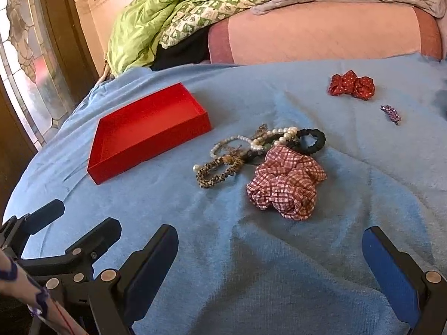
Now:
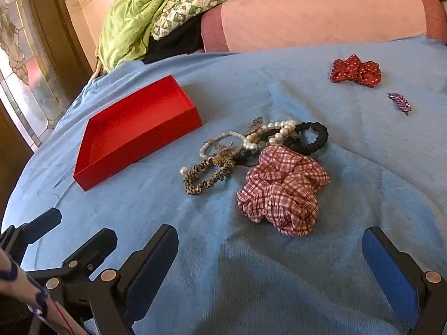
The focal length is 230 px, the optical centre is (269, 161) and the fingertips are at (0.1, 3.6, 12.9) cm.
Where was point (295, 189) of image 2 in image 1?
[297, 180]
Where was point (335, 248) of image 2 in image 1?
[331, 231]
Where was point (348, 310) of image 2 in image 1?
[344, 281]
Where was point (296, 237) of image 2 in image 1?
[298, 221]
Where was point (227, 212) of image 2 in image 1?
[237, 201]
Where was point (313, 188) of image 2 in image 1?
[312, 182]
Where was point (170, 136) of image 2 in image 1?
[181, 138]
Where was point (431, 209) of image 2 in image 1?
[416, 202]
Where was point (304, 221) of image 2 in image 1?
[304, 207]
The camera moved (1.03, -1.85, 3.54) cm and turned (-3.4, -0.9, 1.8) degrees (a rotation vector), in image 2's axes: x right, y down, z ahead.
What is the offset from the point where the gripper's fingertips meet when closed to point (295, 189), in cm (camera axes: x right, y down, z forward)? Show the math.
Match in image 1: (297, 180)
Lens distortion: small
With the camera's turn undone = (297, 180) rotated by (3.4, 0.9, -1.8) degrees = (301, 165)
Shift in y = 165 − 189 = -24 px
Pixels from centre = 165 − 161 = 4 px
Depth = (focal length × move down − pixels from centre × move ahead) / shift = (230 × (-1.85) − 4 × 3.54) / (-24) = (-425.5 − 14.16) / (-24) = -439.66 / (-24) = 18.3 cm
Right of the camera = (x − centre x) × depth / focal length = (295 − 269) × 18.3 / 230 = 2.1 cm
Down from the camera = (y − centre y) × depth / focal length = (189 − 161) × 18.3 / 230 = 2.2 cm
From the fingertips = (right, down, depth) − fingertips = (2.1, 2.2, 18.3) − (0.1, 3.6, 12.9) = (2.0, -1.4, 5.4) cm
Between the fingers? no
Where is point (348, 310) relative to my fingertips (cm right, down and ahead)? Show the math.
Match in image 1: (344, 281)
Lens distortion: too large to triangulate
Estimated depth ≈ 12.5 cm
Right of the camera ≈ 5.3 cm
Down from the camera ≈ 10.0 cm
From the fingertips = (right, down, depth) − fingertips = (5.3, 10.0, 12.5) − (0.1, 3.6, 12.9) = (5.2, 6.4, -0.4) cm
Between the fingers? no
